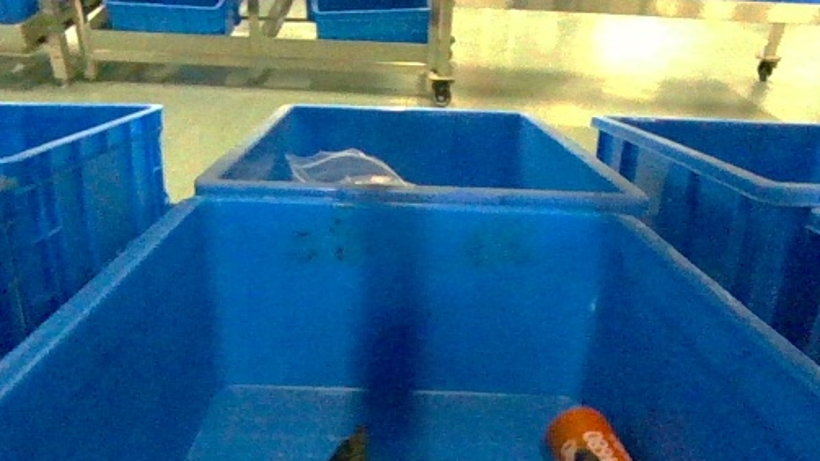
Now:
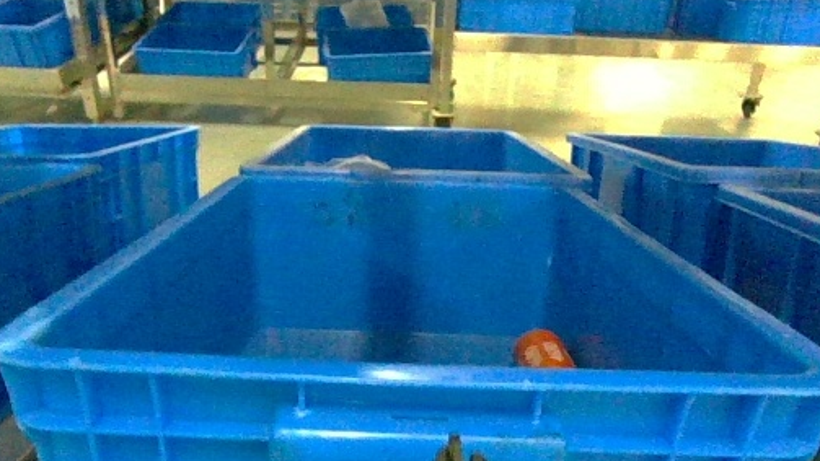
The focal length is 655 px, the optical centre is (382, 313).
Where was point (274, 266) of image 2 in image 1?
[242, 310]
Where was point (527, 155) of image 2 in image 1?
[552, 150]
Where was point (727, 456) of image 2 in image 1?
out of view
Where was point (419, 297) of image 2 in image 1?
[426, 348]
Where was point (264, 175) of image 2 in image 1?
[226, 195]
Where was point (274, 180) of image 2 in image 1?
[239, 202]
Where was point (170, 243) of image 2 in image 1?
[59, 356]
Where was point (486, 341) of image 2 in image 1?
[510, 403]
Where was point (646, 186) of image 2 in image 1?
[703, 198]
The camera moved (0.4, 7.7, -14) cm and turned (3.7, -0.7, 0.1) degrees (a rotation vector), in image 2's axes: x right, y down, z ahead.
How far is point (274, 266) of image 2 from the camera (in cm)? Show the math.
Same point in image 1: (242, 310)
Lens distortion: small
Without the rotation = (242, 310) rotated by (-3.7, 0.7, -0.1) degrees = (250, 353)
Shift in y = 353 - 266 = 87 px
Pixels from centre = 353 - 313 = 40 px
Depth = (focal length · move down - pixels from centre · move ahead) / shift = (655 · 7.7 - 40 · (-14)) / 87 = (5043.5 - (-560)) / 87 = 5603.5 / 87 = 64.4 cm
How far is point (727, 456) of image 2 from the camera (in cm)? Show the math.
Same point in image 1: out of view, so can't triangulate
Depth ≈ 23.7 cm
